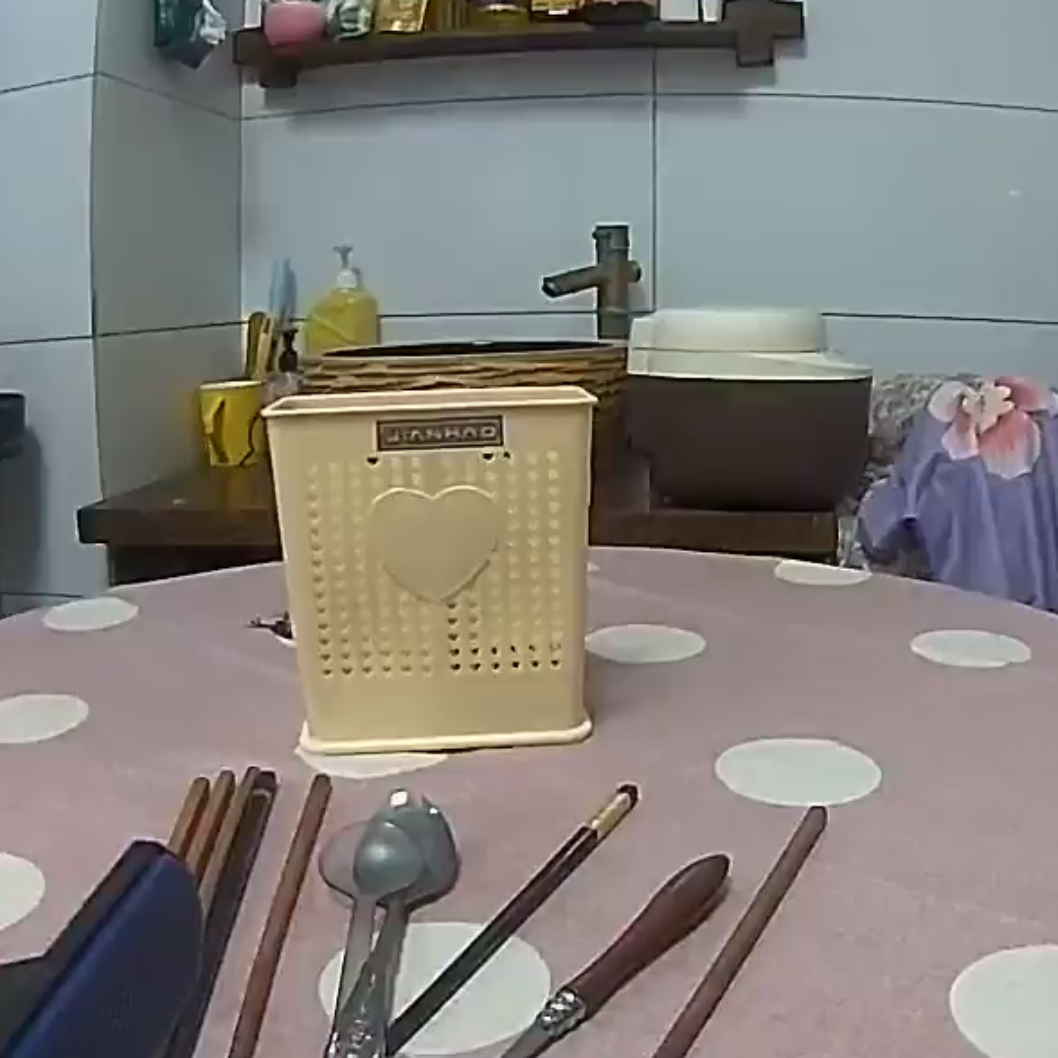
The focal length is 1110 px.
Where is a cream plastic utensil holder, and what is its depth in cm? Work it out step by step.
Pixel: (438, 517)
Edges: (286, 574), (585, 567)
Size in the image = sqrt((585 - 286)^2 + (574 - 567)^2) = 299 px
Physical size: about 13.0 cm
Distance from the camera = focal length * physical size / size in the image = 1110 * 13.0 / 299 = 48.3 cm
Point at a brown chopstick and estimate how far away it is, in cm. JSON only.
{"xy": [797, 850], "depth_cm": 38.7}
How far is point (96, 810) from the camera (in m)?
0.409
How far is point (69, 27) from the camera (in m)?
1.035
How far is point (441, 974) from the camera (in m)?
0.311
